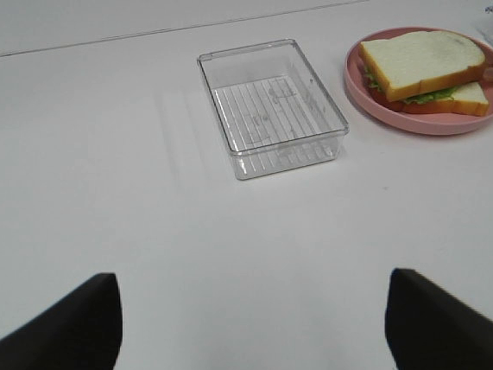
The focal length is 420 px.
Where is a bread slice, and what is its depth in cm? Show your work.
Pixel: (412, 64)
Edges: (372, 72), (481, 51)
Apparent span = √((481 − 372)² + (72 − 51)²) = 111 px
Real span ≈ 13.8 cm
Distance from the camera = focal length × real span / apparent span = 420 × 13.8 / 111 = 52.2 cm
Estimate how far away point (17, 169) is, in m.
0.489
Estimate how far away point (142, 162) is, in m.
0.494
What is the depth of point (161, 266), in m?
0.405
